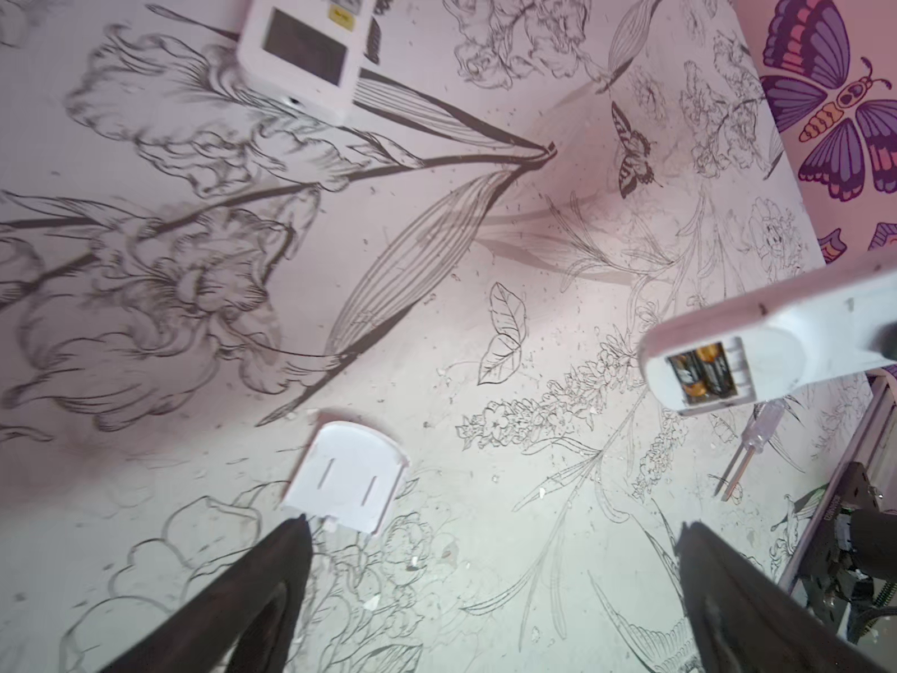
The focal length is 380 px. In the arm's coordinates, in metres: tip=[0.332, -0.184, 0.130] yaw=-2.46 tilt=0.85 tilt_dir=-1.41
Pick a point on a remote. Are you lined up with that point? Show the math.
Remote: pixel (790, 337)
Where the gripper would land if it went straight down: (374, 487)
Error right in the image ≈ 0.124 m
Error up in the image ≈ 0.059 m
Image right, in the arm's axes = (cos(yaw), sin(yaw)) = (cos(-2.46), sin(-2.46)) = (-0.777, -0.630)
Image up, in the arm's axes = (-sin(yaw), cos(yaw)) = (0.630, -0.777)
Move = error right * image right + error up * image up = 0.124 * (-0.777, -0.630) + 0.059 * (0.630, -0.777) = (-0.059, -0.124) m
Goal = tip + move = (0.332, -0.184) + (-0.059, -0.124) = (0.273, -0.308) m
Distance to move = sqrt((-0.059)^2 + (-0.124)^2) = 0.137 m
Lined up (within 0.02 m)? 0.137 >= 0.02, so no
